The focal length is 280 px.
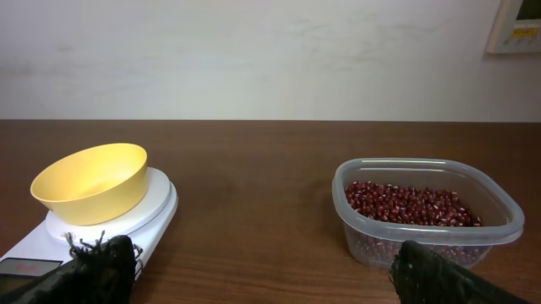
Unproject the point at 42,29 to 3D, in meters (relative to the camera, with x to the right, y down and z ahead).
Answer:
(-0.490, -0.266, 0.591)

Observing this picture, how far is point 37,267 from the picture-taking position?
0.277 meters

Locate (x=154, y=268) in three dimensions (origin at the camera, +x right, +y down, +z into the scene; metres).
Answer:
(-0.122, 0.126, 0.293)

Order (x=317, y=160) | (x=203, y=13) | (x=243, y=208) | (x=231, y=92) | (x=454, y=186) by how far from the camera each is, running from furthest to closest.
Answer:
(x=231, y=92), (x=203, y=13), (x=317, y=160), (x=243, y=208), (x=454, y=186)

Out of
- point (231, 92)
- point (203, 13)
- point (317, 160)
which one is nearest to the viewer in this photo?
point (317, 160)

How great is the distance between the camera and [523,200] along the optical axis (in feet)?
1.179

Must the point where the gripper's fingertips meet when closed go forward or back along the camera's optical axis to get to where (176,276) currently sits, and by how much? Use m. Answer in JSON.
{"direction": "forward", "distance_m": 0.189}

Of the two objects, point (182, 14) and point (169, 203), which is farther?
point (182, 14)

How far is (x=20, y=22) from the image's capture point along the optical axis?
0.590 metres

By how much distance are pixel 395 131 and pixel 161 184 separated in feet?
1.471

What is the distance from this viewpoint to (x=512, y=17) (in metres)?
0.477

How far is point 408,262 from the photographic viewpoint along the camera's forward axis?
88 millimetres

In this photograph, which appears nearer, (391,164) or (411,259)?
(411,259)

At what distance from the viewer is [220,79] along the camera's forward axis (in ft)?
1.969

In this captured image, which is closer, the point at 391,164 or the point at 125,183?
the point at 125,183

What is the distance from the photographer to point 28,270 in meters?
0.274

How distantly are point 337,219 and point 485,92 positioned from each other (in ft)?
1.490

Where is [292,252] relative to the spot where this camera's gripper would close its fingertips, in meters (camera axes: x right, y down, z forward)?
(0.027, 0.077, 0.210)

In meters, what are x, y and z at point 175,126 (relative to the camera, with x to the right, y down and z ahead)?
(-0.211, -0.058, 0.625)

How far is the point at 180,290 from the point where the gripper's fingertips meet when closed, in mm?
221

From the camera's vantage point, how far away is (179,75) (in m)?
0.607

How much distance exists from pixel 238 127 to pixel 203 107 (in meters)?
0.105

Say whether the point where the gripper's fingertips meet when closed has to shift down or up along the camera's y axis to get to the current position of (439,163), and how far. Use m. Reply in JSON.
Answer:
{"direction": "up", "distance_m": 0.021}

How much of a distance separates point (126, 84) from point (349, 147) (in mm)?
515

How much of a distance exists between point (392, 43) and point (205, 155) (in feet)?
1.361

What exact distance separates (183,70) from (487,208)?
0.572m

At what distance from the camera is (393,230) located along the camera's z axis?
0.230 m
